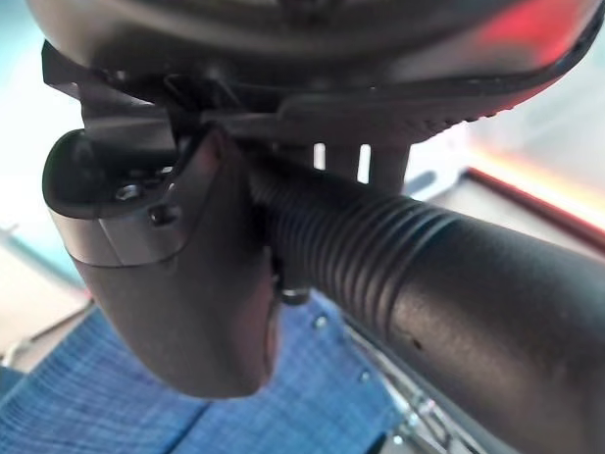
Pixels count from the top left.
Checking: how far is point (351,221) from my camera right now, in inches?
2.7
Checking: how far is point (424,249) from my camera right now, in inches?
2.3
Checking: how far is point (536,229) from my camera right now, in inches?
34.5
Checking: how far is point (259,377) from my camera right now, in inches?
3.5
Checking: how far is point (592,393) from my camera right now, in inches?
1.6
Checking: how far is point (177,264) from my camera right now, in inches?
2.4
